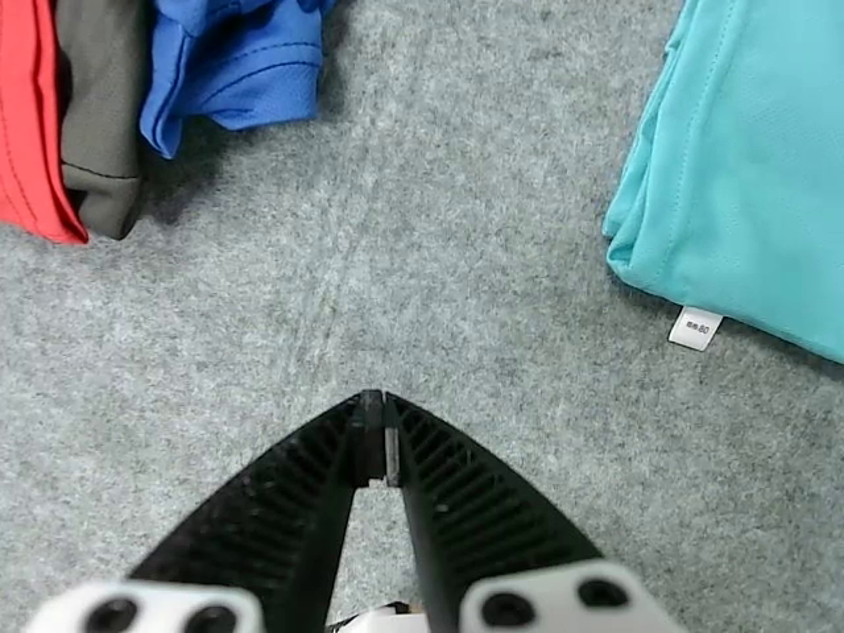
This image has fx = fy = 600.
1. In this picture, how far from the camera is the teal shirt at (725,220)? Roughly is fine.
8 inches.
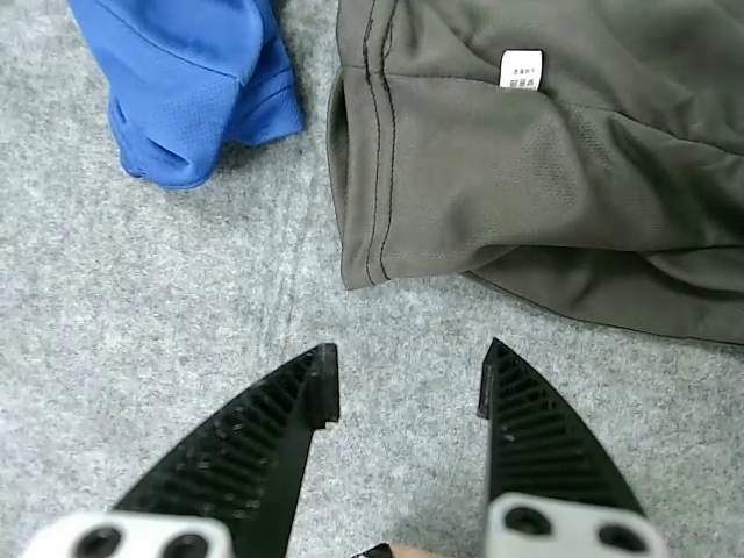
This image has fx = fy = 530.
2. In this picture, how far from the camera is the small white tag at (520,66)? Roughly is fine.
8 inches.
